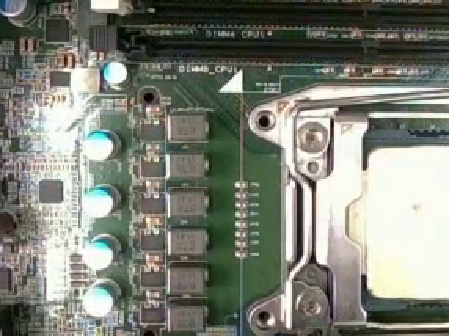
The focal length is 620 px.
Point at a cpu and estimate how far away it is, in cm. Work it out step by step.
Position in the image: (438, 220)
Edges: (426, 145), (426, 299)
Span in pixels = 299 - 145 = 154 px
Physical span ≈ 4.3 cm
Depth = focal length · physical span / span in pixels = 620 · 4.3 / 154 = 17.3 cm
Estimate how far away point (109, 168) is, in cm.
17.5
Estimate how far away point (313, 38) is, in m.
0.178
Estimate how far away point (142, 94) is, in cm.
17.6
